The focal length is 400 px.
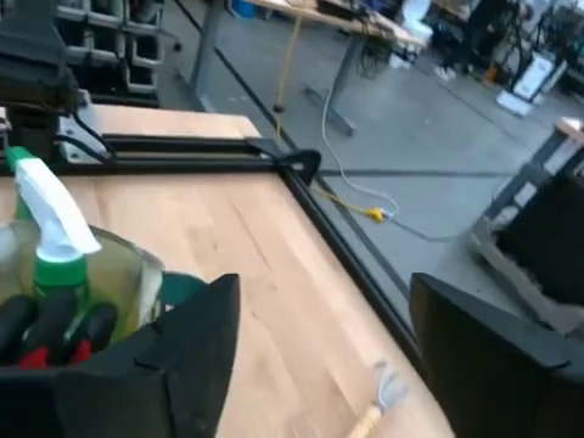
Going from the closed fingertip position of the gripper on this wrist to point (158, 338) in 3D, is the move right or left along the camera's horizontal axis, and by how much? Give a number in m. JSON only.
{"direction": "left", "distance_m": 0.031}

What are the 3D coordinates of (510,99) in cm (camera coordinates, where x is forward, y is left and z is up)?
(570.2, -315.5, 173.2)

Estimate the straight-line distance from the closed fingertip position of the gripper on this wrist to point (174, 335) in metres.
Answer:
0.050

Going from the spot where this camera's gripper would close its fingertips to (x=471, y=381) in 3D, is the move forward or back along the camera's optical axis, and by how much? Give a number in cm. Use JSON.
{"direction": "back", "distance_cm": 3.3}

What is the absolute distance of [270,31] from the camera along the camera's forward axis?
4415 millimetres

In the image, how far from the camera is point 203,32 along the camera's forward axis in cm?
235.5

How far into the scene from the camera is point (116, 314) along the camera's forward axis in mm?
255

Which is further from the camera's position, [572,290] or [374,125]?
[374,125]

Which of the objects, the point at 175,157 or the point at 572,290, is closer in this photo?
the point at 175,157

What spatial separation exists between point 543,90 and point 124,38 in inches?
222.67

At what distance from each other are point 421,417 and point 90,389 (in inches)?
18.56

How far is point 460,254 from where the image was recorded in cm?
237.8

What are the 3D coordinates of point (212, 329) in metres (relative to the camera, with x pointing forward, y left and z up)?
(0.078, 0.016, -0.022)

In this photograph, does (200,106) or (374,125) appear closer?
(200,106)

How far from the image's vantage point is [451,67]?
622.8cm

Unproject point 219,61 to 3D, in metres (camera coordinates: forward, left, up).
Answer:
(3.244, 0.604, 1.309)

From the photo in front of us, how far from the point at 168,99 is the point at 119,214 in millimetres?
2108

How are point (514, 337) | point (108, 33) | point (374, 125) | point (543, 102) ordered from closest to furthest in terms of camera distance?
1. point (514, 337)
2. point (108, 33)
3. point (374, 125)
4. point (543, 102)

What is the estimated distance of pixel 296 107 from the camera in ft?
10.231

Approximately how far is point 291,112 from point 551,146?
1730 millimetres

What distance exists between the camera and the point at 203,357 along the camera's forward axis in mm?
74

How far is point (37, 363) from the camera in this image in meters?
0.198

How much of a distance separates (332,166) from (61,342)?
2481mm

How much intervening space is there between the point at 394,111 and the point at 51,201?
3.993 metres

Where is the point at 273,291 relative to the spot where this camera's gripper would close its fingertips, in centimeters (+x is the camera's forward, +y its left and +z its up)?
(38.0, 3.2, -7.1)

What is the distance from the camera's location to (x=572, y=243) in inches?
81.47

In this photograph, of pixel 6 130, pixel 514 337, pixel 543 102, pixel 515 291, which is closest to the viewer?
pixel 514 337
